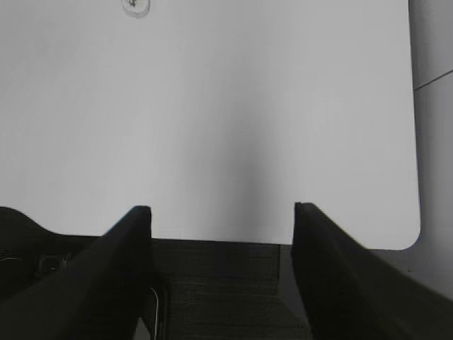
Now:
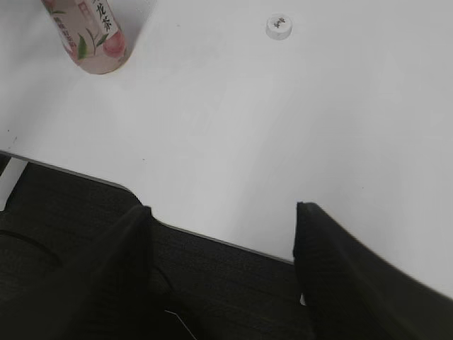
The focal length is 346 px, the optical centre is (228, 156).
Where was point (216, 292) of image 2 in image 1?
hidden
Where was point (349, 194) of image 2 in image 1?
[229, 167]
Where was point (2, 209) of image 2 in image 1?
out of view
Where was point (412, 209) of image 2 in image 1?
[280, 169]
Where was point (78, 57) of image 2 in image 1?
out of view
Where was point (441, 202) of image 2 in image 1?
[303, 159]
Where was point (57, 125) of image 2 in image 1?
out of view
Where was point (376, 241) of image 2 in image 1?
[254, 203]
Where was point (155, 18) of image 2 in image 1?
out of view
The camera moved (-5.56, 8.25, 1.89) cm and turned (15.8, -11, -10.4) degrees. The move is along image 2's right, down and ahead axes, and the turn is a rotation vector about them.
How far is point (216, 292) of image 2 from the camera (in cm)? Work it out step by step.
Same point in image 1: hidden, so can't triangulate
Estimated depth ≈ 105.2 cm
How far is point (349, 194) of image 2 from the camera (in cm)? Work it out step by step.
Same point in image 1: (229, 167)
Lens distortion: small
With the camera's turn undone = (229, 167) rotated by (-15.8, 11, 10.4) degrees = (287, 273)
Parallax in y = 273 - 194 = 79 px
Pixels from centre = 273 - 156 = 117 px
Depth = (focal length * move down - pixels from centre * move ahead) / parallax = (346 * 8.25 - 117 * 1.89) / 79 = (2854.5 - 221.13) / 79 = 2633.37 / 79 = 33.3 cm
